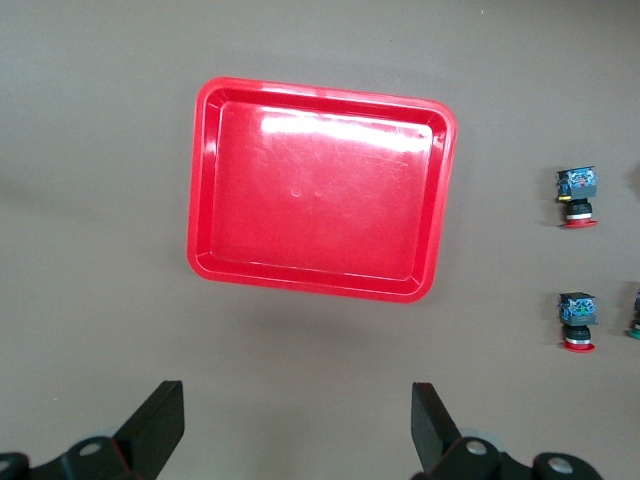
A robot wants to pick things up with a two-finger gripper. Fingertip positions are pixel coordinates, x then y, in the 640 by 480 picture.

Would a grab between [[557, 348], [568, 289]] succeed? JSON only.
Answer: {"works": true}

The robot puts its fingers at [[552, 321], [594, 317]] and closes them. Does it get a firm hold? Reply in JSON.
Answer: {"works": true}

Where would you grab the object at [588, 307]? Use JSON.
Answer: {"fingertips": [[562, 349], [572, 288]]}

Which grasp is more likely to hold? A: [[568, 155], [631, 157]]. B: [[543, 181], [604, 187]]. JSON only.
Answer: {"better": "B", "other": "misses"}

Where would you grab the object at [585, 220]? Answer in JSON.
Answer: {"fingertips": [[573, 164], [575, 230]]}

